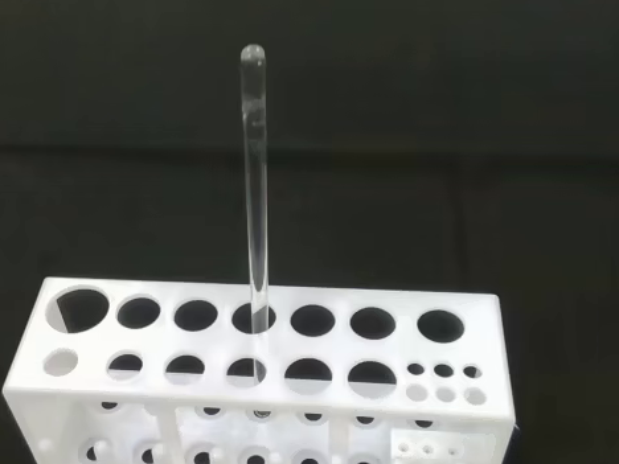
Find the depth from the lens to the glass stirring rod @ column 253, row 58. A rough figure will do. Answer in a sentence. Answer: The glass stirring rod @ column 253, row 58 lies at roughly 258 millimetres from the camera.
